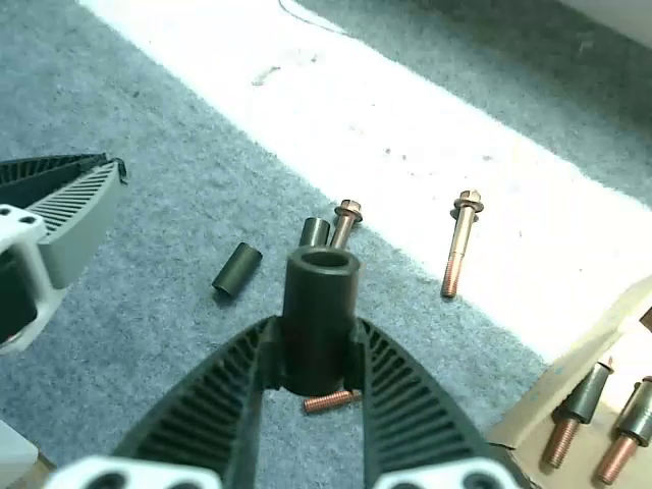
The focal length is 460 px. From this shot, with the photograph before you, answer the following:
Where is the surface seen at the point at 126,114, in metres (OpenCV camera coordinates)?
(-0.161, -0.100, 0.352)

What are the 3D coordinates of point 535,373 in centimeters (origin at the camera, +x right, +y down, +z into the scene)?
(12.3, 8.0, 28.7)

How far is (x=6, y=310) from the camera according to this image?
0.152 m

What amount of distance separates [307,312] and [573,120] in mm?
329

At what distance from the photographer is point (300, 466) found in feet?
0.873

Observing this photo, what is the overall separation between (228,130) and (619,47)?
329 mm

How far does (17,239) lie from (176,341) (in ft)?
0.512

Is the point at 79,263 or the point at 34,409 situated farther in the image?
the point at 34,409

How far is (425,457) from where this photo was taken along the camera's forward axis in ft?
0.252

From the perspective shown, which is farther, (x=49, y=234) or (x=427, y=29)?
(x=427, y=29)

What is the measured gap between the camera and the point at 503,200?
0.331m

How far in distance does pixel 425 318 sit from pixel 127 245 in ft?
0.676

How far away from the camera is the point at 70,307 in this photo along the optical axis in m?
0.298

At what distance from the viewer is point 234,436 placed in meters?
0.080

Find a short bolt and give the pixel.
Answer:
(330, 400)

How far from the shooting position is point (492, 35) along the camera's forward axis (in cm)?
38.5

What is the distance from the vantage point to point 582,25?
0.390 metres

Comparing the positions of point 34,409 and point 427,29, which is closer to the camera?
point 34,409
